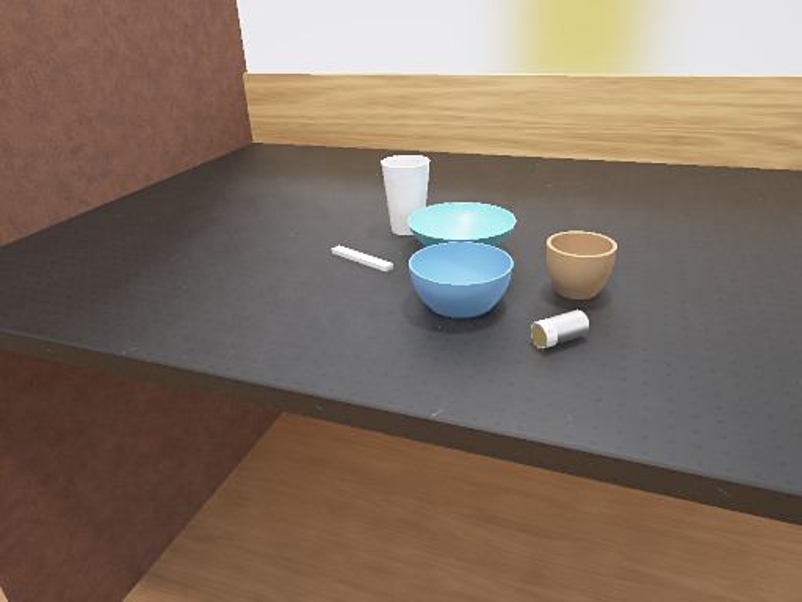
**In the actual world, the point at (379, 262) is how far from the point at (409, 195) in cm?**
12 cm

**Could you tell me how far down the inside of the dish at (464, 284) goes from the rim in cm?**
5 cm

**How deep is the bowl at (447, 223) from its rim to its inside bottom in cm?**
4 cm

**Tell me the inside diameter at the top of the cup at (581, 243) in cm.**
7 cm

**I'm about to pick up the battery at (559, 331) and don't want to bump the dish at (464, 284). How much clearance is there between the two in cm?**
5 cm

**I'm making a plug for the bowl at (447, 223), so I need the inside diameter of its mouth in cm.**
13 cm

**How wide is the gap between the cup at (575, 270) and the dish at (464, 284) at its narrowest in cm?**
4 cm

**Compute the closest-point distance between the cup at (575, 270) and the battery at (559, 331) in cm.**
6 cm

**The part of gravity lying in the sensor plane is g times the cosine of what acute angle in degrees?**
28°

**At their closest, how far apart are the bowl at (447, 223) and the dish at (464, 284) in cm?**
2 cm

